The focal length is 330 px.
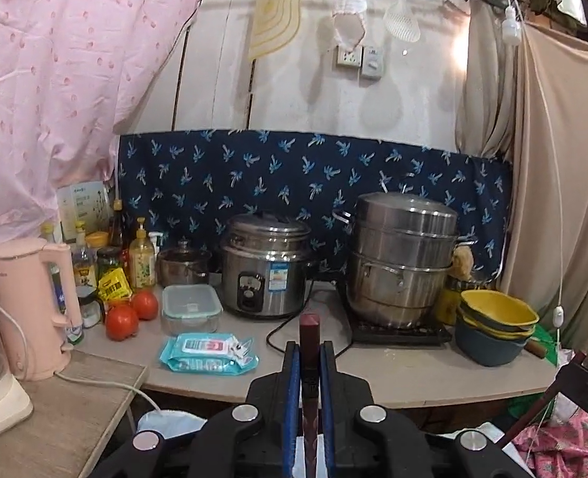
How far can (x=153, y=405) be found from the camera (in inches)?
21.03

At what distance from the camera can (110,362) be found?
1.767 feet

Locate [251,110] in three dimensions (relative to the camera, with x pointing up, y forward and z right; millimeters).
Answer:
(470, 1112, -156)

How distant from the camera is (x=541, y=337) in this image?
89.5cm

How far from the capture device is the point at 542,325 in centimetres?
106.2

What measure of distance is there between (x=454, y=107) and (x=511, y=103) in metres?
0.25

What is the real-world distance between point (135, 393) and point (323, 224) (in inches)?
31.05

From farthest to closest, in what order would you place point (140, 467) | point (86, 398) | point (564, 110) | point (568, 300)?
point (568, 300), point (564, 110), point (86, 398), point (140, 467)

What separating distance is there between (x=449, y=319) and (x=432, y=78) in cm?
91.4

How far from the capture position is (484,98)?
1.00 meters

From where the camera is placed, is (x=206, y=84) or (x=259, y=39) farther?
(x=206, y=84)

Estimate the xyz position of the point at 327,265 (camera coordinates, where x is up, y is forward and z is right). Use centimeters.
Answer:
(-9.3, 115.8, 11.9)

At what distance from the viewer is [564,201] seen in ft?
2.91

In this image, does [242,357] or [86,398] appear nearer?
[86,398]

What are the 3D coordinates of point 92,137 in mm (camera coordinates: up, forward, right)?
(326, 839, -629)

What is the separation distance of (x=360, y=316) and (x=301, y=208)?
422mm

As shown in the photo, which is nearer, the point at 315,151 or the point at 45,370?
the point at 45,370

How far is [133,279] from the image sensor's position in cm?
89.6

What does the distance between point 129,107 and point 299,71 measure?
0.62m

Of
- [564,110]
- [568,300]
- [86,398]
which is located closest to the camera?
[86,398]

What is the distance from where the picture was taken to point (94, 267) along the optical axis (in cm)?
77.8

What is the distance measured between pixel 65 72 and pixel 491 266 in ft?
4.88

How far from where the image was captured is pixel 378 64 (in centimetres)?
105.3
